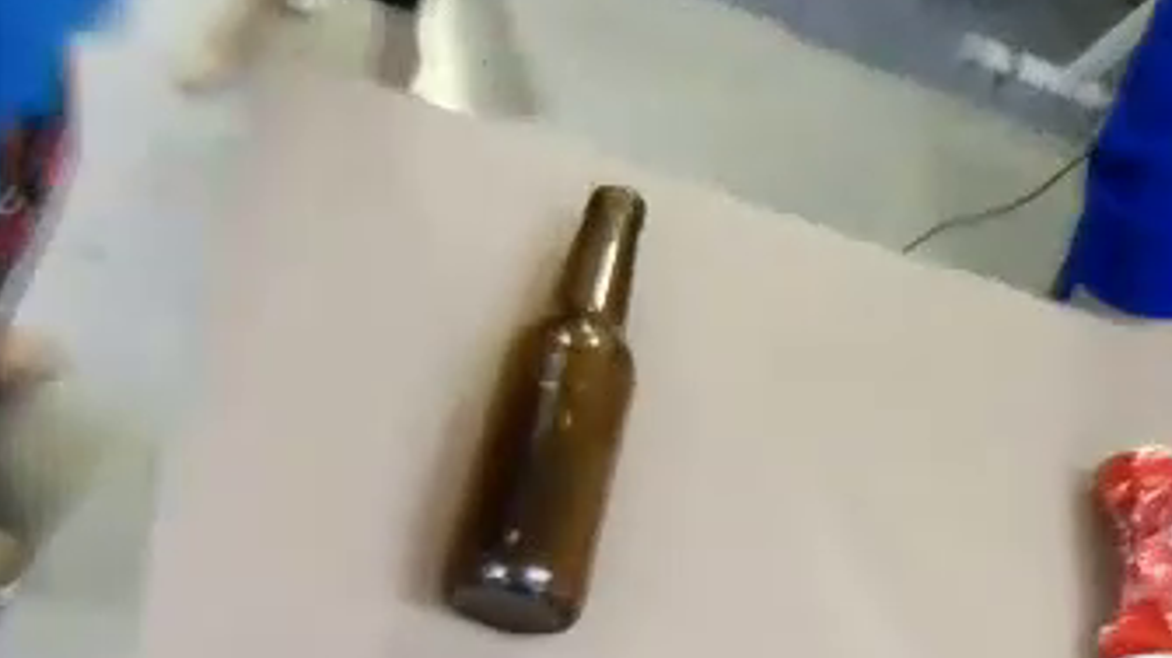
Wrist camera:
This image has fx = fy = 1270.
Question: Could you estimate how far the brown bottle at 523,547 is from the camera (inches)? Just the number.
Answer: 17.4

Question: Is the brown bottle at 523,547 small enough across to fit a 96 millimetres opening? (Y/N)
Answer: Y

